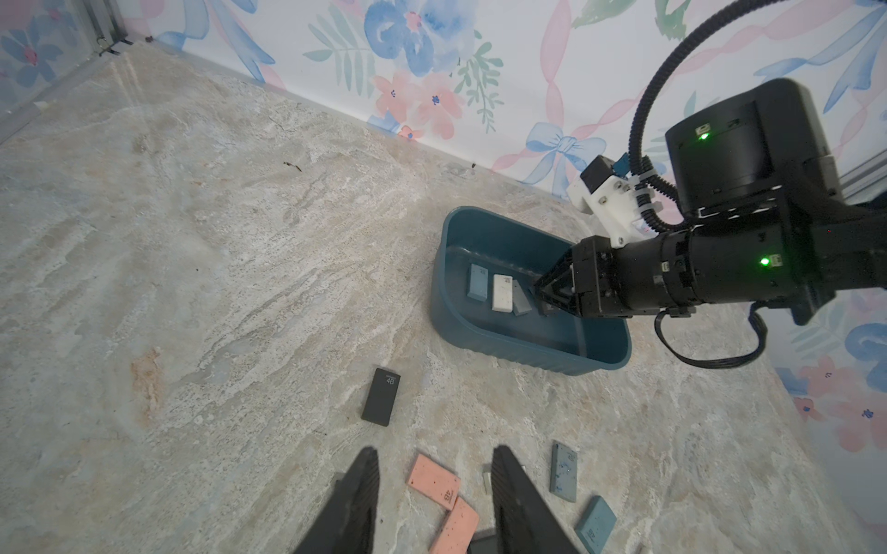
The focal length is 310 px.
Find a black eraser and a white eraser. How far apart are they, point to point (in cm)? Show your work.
Black eraser: at (383, 389), depth ≈ 29.2 cm
White eraser: at (500, 280), depth ≈ 40.2 cm
Gap across the image ≈ 16.3 cm
Depth gap = 40.2 - 29.2 = 11.0 cm
Straight-line distance = √(gap across the image² + depth gap²) = √(16.3² + 11.0²) = 19.7 cm
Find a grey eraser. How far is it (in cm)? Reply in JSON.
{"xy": [565, 460], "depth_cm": 32.3}
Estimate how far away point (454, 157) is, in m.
0.558
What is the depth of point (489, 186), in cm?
52.9
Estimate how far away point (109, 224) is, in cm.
28.6
